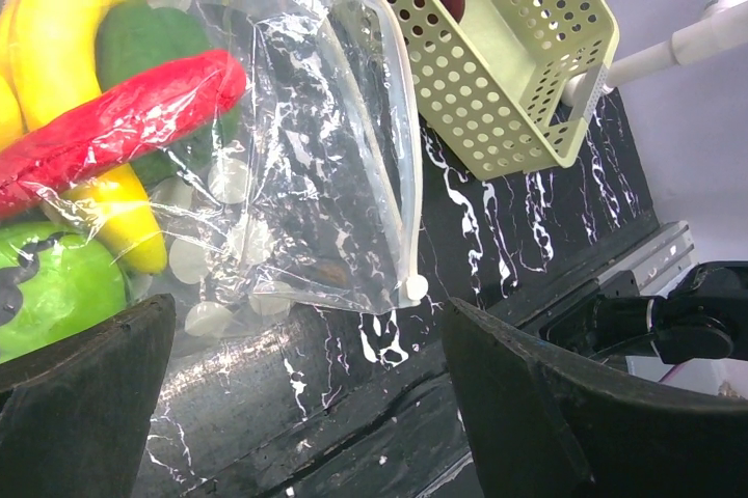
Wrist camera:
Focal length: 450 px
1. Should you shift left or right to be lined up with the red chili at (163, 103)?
left
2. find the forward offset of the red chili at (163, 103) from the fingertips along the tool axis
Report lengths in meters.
0.084
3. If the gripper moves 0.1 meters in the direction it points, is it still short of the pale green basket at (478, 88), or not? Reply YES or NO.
YES
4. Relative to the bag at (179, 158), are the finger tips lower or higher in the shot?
lower
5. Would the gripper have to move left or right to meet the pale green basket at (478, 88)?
right
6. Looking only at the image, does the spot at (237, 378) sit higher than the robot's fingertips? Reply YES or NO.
NO
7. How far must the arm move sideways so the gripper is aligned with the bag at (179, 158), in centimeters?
left by 5.8
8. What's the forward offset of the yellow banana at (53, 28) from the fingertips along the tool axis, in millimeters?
113
